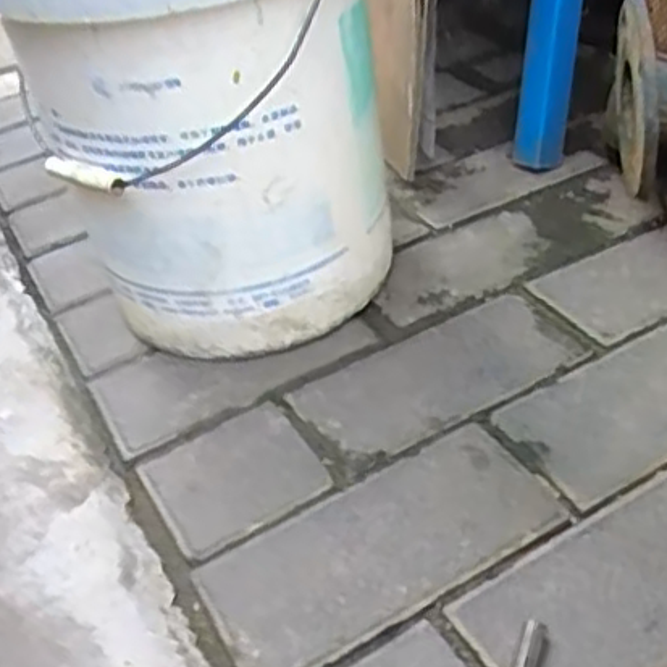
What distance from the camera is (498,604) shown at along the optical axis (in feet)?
1.975

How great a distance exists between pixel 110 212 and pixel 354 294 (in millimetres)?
227

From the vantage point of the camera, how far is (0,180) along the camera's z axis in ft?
4.335

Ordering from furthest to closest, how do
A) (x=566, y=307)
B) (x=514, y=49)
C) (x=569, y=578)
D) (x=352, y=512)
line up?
(x=514, y=49)
(x=566, y=307)
(x=352, y=512)
(x=569, y=578)

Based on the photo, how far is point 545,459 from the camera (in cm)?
69.5

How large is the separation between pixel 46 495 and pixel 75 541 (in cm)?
6.6

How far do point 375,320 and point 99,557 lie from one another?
320 mm

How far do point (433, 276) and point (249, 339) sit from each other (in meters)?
0.198

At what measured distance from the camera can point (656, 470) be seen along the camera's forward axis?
665 millimetres

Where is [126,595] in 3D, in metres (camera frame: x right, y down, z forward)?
(-0.139, 0.177, 0.671)

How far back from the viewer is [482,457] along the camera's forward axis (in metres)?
0.707

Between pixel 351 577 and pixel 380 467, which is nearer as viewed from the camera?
pixel 351 577

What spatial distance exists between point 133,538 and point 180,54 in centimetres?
35.3

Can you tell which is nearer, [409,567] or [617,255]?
[409,567]

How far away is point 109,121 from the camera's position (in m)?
0.726

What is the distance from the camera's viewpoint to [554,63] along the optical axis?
1.170 meters

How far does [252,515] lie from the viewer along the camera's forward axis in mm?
706

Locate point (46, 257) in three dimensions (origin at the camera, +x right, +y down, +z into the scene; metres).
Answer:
(-0.323, -0.087, 1.094)

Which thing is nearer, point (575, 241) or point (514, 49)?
point (575, 241)

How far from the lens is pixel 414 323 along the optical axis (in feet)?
2.830

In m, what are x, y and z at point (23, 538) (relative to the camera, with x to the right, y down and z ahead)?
(-0.228, 0.151, 0.735)

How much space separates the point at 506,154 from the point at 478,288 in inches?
11.67

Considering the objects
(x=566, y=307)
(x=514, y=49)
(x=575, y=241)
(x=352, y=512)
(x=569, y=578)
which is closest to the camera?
(x=569, y=578)
